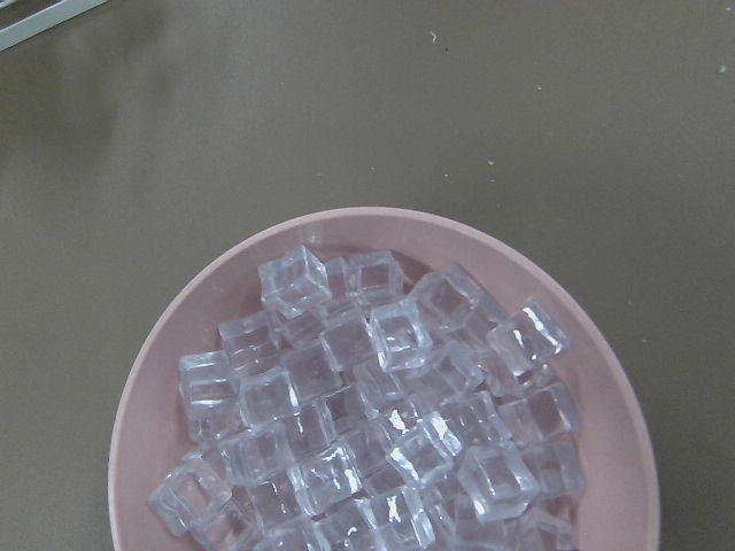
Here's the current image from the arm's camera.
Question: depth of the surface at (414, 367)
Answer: Maybe 8.9 inches.

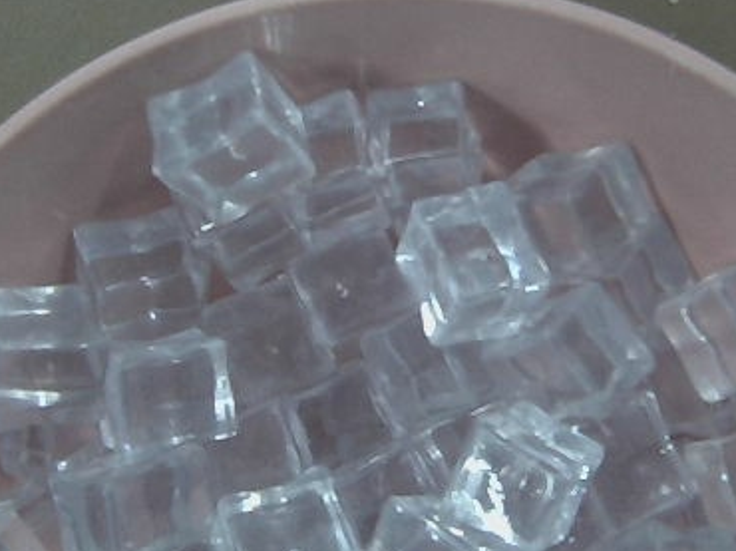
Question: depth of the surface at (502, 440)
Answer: Maybe 7.0 inches.

